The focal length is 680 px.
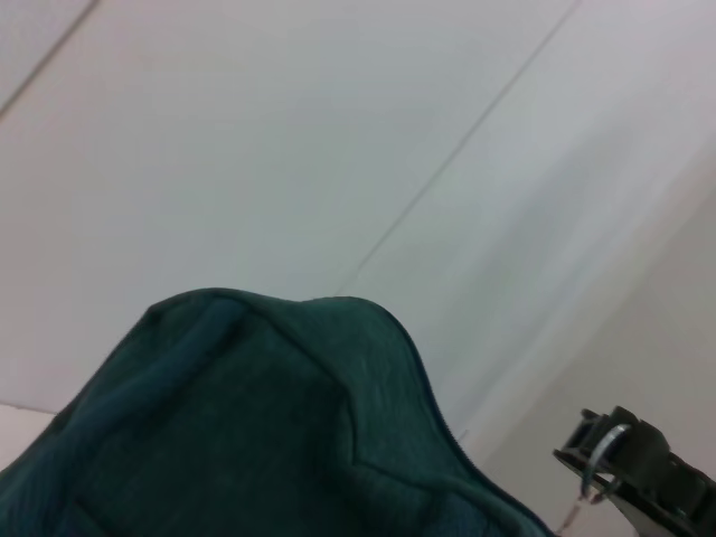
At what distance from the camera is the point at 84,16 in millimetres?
354

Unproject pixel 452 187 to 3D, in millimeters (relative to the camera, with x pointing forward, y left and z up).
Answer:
(683, -102, 85)

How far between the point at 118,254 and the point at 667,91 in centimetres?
71.8

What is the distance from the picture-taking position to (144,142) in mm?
415

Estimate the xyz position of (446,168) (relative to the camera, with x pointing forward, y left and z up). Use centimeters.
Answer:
(65.5, -9.2, 10.0)

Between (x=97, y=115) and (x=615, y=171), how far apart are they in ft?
2.461

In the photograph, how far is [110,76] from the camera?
0.375 metres

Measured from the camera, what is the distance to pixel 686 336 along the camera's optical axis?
144.2cm

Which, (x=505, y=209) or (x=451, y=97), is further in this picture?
(x=505, y=209)

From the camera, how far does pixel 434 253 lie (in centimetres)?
75.0

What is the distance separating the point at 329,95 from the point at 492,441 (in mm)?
1156

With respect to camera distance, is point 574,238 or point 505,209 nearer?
point 505,209

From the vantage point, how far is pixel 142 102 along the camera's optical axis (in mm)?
397

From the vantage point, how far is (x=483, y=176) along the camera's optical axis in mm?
709

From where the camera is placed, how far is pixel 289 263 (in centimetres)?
58.5

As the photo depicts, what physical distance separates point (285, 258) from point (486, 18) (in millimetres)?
253

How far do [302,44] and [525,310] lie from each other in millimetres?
735

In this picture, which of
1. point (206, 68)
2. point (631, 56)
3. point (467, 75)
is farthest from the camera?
point (631, 56)

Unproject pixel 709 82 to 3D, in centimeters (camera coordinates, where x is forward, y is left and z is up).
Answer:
(92.9, -48.4, 25.6)

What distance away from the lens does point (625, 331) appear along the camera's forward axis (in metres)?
1.478

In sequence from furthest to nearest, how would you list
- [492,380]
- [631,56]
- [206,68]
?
[492,380] → [631,56] → [206,68]

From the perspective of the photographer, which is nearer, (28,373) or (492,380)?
(28,373)

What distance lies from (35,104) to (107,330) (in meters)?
0.188
